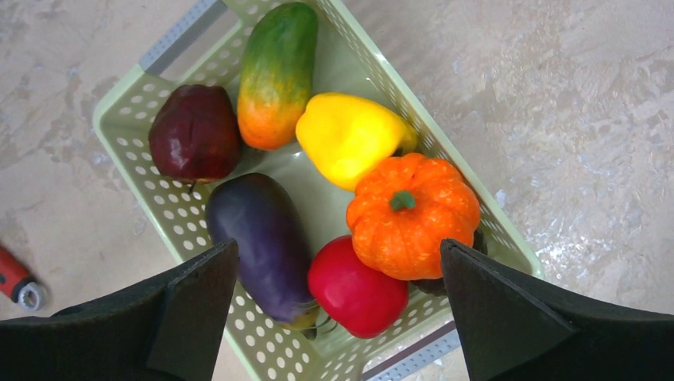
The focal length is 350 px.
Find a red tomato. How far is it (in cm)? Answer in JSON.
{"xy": [361, 297], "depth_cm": 23.6}
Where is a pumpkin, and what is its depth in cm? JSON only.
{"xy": [412, 209], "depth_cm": 19.9}
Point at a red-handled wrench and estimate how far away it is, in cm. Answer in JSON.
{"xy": [20, 286], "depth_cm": 38.9}
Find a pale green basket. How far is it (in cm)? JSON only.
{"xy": [279, 356], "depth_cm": 27.6}
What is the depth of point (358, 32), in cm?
22.4
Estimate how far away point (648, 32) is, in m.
0.260
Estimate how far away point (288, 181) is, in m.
0.323
